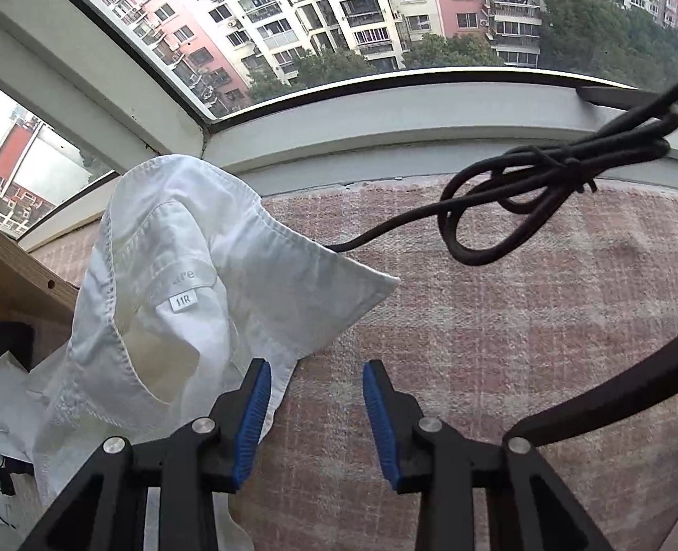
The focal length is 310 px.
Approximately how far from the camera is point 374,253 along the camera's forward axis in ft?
0.463

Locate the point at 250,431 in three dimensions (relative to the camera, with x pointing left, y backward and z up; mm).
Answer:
(25, -80, -46)

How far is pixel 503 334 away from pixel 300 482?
0.352 ft

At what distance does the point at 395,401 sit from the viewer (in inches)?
3.54

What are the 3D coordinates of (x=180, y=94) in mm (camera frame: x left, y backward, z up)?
(114, -179, 137)

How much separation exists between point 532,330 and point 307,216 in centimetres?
12.1

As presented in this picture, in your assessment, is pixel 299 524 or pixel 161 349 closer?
pixel 299 524

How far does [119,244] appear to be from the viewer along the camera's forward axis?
0.134 m

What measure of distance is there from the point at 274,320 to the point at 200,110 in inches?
6.93

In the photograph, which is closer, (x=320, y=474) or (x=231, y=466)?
(x=231, y=466)

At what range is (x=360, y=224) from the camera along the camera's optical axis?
149 millimetres

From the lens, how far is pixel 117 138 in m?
0.158

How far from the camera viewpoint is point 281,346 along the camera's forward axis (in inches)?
5.50

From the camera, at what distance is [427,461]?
66mm

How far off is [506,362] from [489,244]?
0.051 meters

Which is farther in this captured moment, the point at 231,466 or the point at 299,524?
the point at 299,524

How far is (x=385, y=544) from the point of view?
0.093m

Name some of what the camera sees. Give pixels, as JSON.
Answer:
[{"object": "coil", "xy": [540, 193]}, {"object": "window sill", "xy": [414, 119]}]
